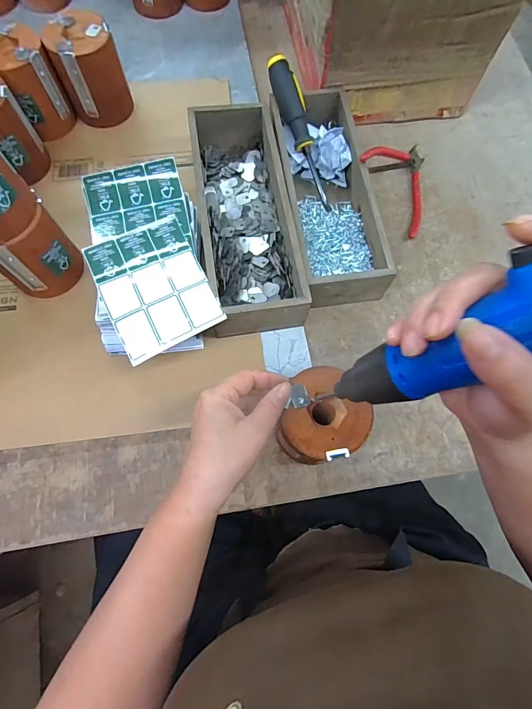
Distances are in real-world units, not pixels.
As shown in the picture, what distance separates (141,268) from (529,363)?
344mm

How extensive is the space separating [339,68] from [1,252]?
447 mm

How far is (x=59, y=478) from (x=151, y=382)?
13.1cm

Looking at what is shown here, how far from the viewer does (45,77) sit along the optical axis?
0.46 meters

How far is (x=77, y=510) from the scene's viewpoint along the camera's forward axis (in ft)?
1.25

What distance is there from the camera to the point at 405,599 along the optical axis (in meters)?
0.22

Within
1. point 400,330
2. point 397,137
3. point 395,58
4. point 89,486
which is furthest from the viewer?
point 397,137

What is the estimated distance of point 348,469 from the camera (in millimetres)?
403

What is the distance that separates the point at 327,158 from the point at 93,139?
33.7cm

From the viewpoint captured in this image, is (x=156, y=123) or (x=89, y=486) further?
(x=156, y=123)

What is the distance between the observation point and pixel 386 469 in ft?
1.33

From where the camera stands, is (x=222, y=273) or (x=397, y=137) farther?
(x=397, y=137)

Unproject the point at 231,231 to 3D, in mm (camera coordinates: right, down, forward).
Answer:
(-41, -147, 449)

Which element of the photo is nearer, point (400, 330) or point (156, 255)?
point (400, 330)

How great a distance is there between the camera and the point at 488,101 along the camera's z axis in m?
0.58

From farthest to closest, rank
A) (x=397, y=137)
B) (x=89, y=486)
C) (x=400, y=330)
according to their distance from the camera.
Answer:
(x=397, y=137)
(x=89, y=486)
(x=400, y=330)

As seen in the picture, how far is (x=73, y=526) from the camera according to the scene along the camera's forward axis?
0.38 m

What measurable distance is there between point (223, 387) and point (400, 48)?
0.47 m

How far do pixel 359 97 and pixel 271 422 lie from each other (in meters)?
0.47

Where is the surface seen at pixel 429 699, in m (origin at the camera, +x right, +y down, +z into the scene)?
(0.071, 0.151, 0.173)

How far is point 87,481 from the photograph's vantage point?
39.2 cm

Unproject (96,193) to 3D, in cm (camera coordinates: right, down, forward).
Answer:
(-18.6, -17.6, 41.2)

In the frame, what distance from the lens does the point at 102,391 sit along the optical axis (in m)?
0.42
